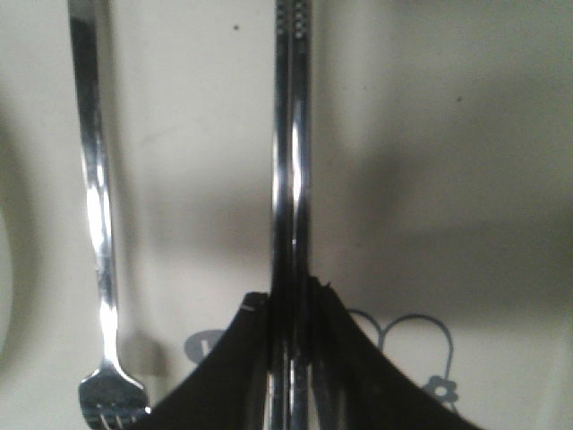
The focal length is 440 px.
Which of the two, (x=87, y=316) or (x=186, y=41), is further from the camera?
(x=87, y=316)

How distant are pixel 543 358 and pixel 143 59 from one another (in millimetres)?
153

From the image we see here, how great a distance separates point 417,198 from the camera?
0.131 m

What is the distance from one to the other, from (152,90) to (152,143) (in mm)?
15

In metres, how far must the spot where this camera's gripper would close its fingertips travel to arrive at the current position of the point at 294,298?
0.013

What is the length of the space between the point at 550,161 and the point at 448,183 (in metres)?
0.027

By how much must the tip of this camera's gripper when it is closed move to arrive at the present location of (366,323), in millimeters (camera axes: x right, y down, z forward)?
(24, 7, 28)

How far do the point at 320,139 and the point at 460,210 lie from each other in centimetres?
4.6

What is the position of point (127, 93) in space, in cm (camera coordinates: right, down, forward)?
(-4.6, -3.3, 13.0)

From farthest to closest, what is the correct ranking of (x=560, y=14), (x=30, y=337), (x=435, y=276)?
(x=30, y=337) > (x=435, y=276) > (x=560, y=14)

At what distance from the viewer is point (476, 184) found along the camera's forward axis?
0.420 ft

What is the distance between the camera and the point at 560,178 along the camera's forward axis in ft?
0.411

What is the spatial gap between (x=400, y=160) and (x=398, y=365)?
0.069 m

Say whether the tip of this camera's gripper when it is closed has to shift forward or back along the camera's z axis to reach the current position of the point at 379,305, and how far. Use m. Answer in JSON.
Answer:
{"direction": "forward", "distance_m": 0.025}

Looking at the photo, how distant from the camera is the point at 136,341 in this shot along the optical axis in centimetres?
15.4

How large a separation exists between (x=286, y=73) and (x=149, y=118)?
4.3 cm

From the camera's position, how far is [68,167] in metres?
0.138

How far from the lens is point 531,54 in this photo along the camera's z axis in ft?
0.385

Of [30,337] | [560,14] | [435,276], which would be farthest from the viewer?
[30,337]

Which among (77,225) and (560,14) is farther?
(77,225)

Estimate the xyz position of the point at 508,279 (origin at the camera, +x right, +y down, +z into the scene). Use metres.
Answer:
(0.068, 0.023, 0.135)

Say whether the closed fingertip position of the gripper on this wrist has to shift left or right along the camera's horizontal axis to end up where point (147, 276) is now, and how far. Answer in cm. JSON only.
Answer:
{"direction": "left", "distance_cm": 4.8}

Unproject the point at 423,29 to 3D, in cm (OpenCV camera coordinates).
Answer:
(3.7, -4.7, 11.8)

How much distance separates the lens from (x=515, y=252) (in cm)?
13.2

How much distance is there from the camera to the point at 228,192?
0.136 metres

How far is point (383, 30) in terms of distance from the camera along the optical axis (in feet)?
0.392

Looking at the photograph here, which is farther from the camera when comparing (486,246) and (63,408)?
(63,408)
